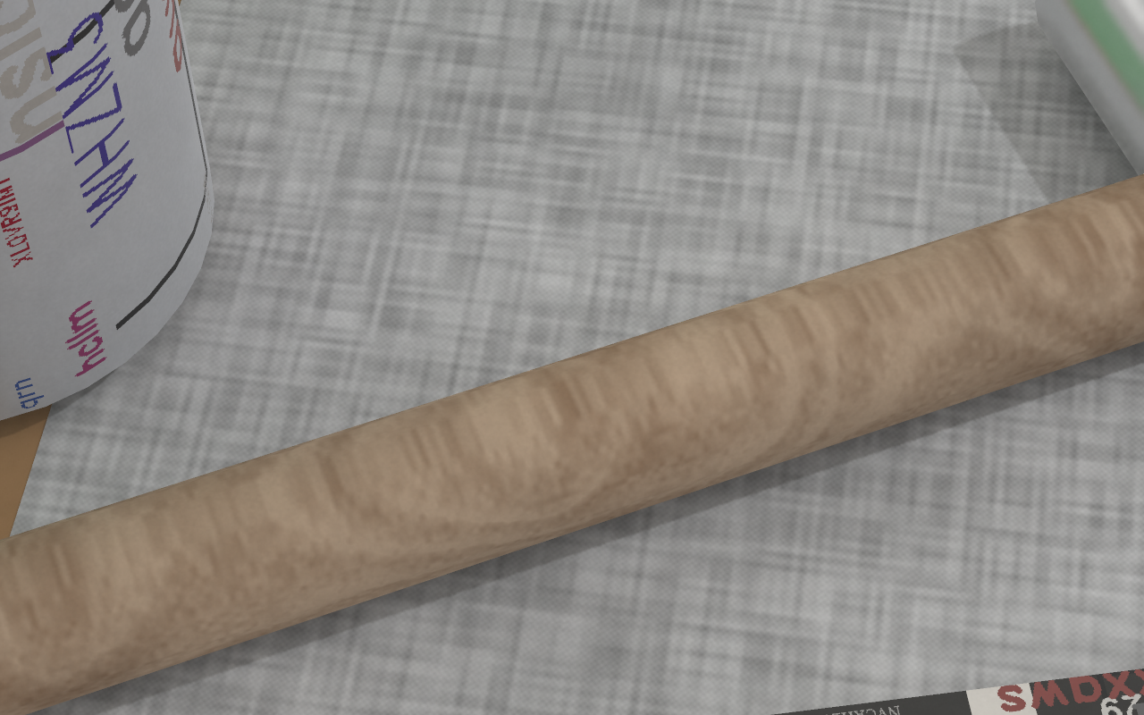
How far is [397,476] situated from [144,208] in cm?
5.8

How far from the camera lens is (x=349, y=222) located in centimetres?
44.0

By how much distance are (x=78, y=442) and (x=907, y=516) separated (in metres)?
0.129

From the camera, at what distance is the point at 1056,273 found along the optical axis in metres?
0.402

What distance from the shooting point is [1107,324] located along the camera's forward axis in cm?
40.5

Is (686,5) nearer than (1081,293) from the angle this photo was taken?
No

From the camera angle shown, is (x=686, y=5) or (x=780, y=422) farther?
(x=686, y=5)

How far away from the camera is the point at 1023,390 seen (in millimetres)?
419

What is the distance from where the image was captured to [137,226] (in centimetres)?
39.9

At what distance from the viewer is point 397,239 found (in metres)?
0.438

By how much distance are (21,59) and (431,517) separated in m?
0.086

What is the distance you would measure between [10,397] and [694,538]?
4.19 inches

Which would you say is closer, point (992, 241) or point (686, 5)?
point (992, 241)

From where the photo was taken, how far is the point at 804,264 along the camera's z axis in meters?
0.434

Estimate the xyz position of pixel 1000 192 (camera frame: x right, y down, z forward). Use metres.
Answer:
(0.071, -0.027, 0.442)

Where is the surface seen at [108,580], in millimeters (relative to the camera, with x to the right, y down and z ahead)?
(-65, 31, 372)

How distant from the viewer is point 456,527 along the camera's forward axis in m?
0.383

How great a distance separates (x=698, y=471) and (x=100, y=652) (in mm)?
90

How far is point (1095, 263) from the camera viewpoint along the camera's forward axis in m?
0.403

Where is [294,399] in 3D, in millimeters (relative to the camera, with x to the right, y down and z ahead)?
(-44, 7, 420)

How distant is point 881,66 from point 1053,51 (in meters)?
0.030
